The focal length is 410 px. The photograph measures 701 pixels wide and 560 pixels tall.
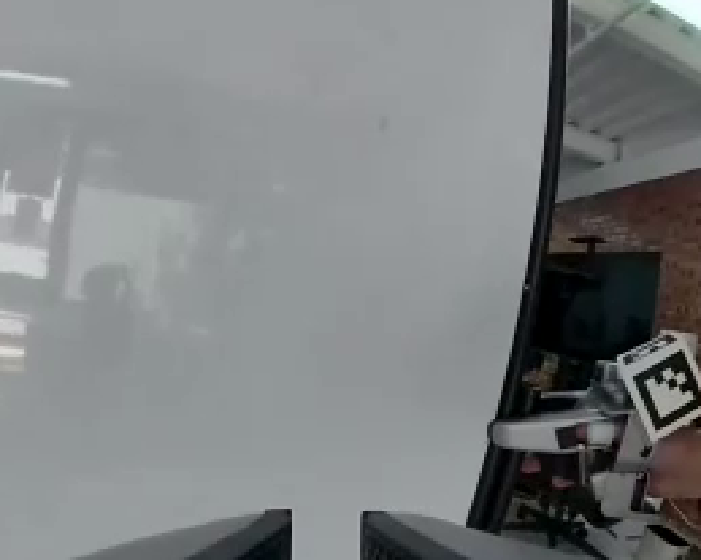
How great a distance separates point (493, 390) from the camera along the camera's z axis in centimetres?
37.1

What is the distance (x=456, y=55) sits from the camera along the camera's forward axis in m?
0.355

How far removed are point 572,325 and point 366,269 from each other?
243.6 cm

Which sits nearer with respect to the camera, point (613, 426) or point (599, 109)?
point (613, 426)

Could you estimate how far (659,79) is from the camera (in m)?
2.203

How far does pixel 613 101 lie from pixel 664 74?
531 mm

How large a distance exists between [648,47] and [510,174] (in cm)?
221.6

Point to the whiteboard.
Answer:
(128,185)

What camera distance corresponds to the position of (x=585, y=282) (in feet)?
7.661

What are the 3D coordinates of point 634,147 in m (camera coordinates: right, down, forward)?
(2.357, -1.134, 3.024)

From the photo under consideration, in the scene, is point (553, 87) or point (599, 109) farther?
point (599, 109)

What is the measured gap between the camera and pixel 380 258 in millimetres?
349

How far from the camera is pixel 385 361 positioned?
352mm

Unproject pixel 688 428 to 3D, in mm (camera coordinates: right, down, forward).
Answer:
(315, 130, 306)

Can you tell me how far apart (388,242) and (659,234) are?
3191 mm

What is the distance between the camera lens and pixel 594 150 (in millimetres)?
3237

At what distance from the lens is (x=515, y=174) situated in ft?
1.206
